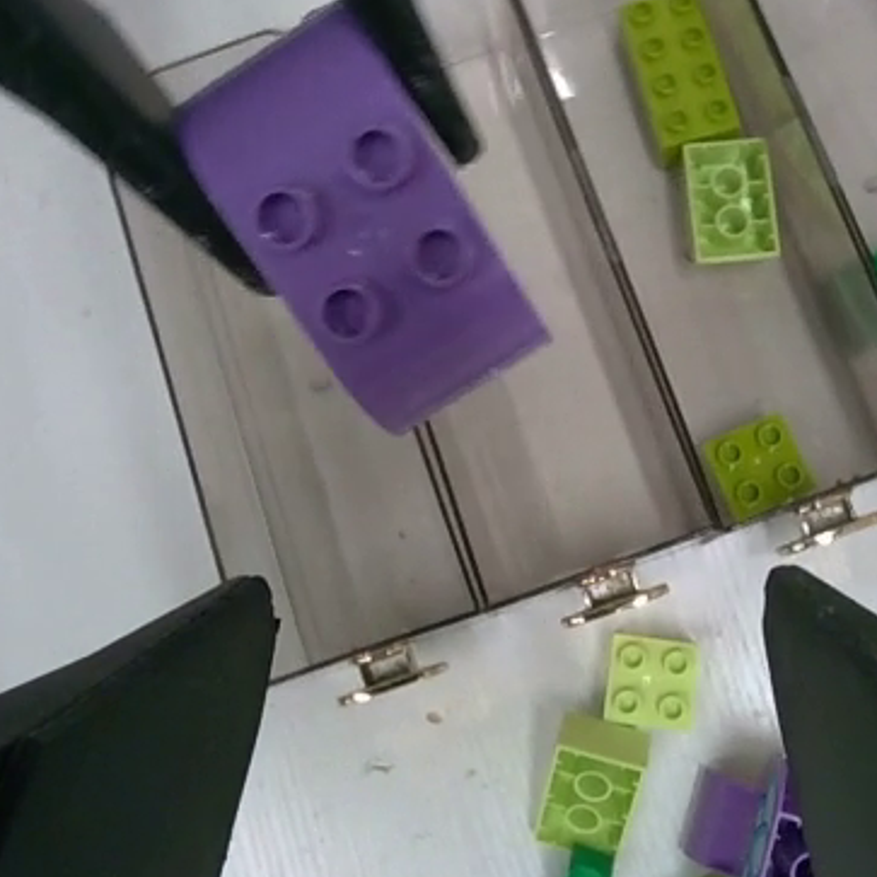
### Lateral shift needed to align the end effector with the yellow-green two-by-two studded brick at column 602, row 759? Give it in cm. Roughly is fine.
2 centimetres to the right

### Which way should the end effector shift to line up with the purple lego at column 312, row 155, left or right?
Left

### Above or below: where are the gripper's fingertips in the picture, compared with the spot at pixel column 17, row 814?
Above

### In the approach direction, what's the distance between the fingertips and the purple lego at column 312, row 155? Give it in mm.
42 millimetres

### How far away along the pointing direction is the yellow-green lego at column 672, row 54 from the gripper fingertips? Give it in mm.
281 millimetres

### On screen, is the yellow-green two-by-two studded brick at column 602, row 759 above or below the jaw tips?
Below

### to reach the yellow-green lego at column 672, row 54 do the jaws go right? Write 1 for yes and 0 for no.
1

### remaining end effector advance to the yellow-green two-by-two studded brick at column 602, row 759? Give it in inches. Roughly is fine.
2 inches

